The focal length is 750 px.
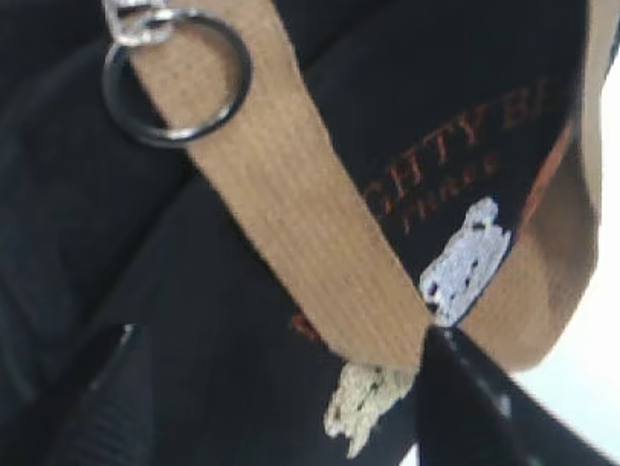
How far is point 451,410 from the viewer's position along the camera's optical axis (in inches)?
4.02

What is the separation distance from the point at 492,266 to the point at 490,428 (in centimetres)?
15.0

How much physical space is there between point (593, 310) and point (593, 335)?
0.034 ft

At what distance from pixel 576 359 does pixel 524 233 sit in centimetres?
7.6

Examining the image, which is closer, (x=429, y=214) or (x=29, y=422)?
(x=29, y=422)

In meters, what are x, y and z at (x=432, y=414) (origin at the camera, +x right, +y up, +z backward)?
(0.017, -0.026, -0.110)

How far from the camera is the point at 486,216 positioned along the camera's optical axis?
222 mm

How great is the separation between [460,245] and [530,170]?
0.031 metres

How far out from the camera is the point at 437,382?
0.107 metres

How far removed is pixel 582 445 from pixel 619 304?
0.235 m

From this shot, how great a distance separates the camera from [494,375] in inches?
4.05

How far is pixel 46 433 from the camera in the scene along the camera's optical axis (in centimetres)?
8.5

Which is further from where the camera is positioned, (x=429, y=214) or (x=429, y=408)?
(x=429, y=214)

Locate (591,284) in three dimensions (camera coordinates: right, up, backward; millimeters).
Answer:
(110, -20, -307)

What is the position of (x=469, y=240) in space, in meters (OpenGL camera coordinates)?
(0.046, -0.002, -0.222)

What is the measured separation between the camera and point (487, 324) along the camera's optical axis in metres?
0.239

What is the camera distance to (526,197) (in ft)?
0.755

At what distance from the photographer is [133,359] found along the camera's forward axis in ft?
0.350

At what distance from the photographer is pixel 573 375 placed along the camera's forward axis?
11.32 inches
